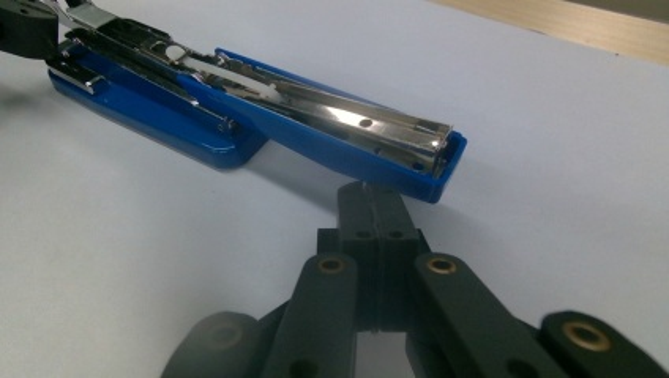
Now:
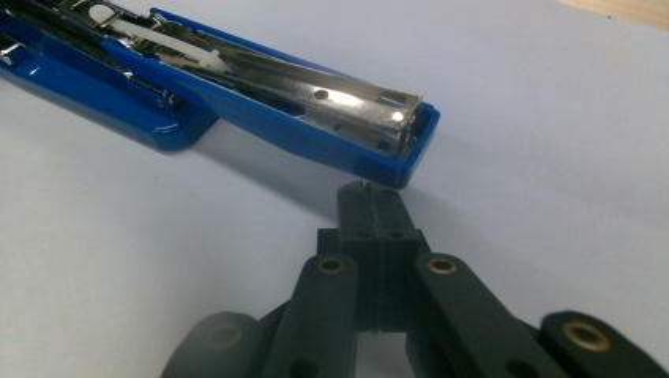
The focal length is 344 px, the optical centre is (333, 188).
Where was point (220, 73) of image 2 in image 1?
[277, 103]
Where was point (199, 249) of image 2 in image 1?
[253, 254]
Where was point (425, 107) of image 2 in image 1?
[454, 135]
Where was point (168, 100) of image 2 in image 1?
[227, 124]
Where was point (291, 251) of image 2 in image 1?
hidden
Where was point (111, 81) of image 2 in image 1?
[177, 108]
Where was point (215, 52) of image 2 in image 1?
[272, 86]
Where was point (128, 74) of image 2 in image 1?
[194, 103]
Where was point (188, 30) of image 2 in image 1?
[248, 67]
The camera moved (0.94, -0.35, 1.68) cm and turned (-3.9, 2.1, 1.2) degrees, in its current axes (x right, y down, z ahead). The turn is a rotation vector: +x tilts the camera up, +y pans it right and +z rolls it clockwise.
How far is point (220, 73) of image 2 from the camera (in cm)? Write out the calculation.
Same point in image 1: (277, 103)
Lens distortion: small
Corrected for the turn = (277, 103) rotated by (3.9, -2.1, -1.2) degrees = (261, 78)
Shift in x = 261 - 220 = 41 px
Pixels from centre = 261 - 333 = -72 px
Depth = (focal length * move right - pixels from centre * move ahead) / shift = (344 * 0.94 - (-72) * 1.68) / 41 = (323.36 - (-120.96)) / 41 = 444.32 / 41 = 10.8 cm
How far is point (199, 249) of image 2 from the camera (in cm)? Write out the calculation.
Same point in image 1: (253, 254)
Lens distortion: small
Corrected for the turn = (253, 254) rotated by (3.9, -2.1, -1.2) degrees = (242, 232)
Shift in x = 242 - 199 = 43 px
Pixels from centre = 242 - 333 = -91 px
Depth = (focal length * move right - pixels from centre * move ahead) / shift = (344 * 0.94 - (-91) * 1.68) / 43 = (323.36 - (-152.88)) / 43 = 476.24 / 43 = 11.1 cm
